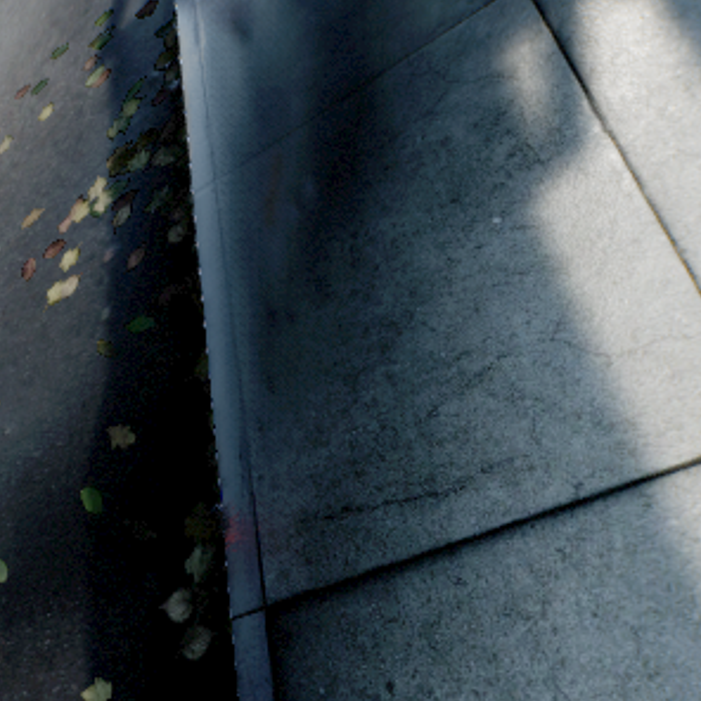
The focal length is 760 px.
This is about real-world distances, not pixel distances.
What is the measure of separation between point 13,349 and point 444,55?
2.52m

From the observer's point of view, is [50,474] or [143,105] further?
[143,105]

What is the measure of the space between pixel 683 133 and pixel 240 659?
6.21 ft

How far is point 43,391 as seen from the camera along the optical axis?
3497 mm

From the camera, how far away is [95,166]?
13.9ft

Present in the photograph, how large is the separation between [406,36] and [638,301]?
155 centimetres

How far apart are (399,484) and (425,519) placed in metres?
0.14

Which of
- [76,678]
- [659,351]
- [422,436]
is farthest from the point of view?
[76,678]

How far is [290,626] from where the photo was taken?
2.05 metres

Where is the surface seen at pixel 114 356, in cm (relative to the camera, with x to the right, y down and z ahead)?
(-107, 4, 332)

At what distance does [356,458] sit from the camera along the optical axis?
221cm

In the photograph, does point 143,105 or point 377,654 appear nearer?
point 377,654

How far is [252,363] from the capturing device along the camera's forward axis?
8.56 feet

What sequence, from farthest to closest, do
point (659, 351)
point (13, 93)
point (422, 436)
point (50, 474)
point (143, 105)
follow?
point (13, 93), point (143, 105), point (50, 474), point (422, 436), point (659, 351)

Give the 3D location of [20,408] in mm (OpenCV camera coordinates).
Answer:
(-1621, 292, 3533)

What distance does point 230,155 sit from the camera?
3.26 metres

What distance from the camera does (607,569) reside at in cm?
175

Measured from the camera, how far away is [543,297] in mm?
2180

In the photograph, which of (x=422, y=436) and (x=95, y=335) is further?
(x=95, y=335)

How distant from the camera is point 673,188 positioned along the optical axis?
2.16 m

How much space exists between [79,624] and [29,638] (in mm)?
275

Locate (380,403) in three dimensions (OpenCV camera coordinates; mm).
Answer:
(77, 169, 2269)

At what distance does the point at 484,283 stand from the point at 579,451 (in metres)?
0.61
